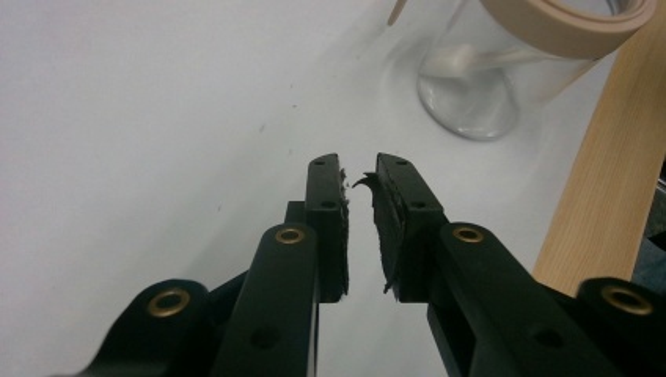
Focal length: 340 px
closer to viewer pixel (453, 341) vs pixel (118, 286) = pixel (453, 341)
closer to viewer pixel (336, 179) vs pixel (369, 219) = pixel (336, 179)
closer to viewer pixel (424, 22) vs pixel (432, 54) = pixel (432, 54)
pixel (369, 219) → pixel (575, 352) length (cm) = 14.5
